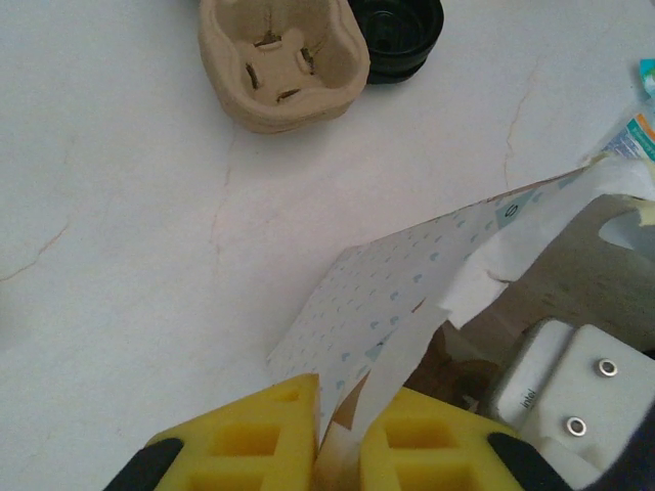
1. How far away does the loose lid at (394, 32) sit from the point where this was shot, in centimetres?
34.0 centimeters.
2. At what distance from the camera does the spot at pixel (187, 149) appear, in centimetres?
31.5 centimeters.
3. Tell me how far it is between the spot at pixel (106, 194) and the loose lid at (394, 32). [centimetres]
26.7 centimeters.
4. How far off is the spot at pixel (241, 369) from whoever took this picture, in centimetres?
30.2 centimeters.
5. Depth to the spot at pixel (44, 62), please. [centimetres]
30.0 centimeters.
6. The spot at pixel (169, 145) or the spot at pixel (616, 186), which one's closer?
The spot at pixel (616, 186).
